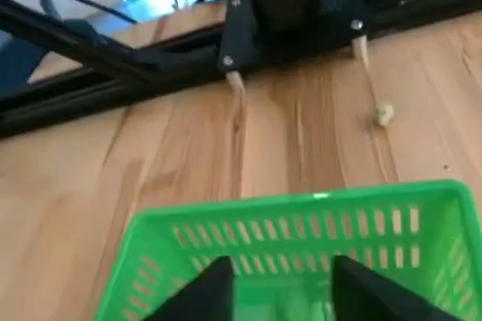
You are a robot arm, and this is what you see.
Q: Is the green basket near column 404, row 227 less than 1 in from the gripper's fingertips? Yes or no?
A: No.
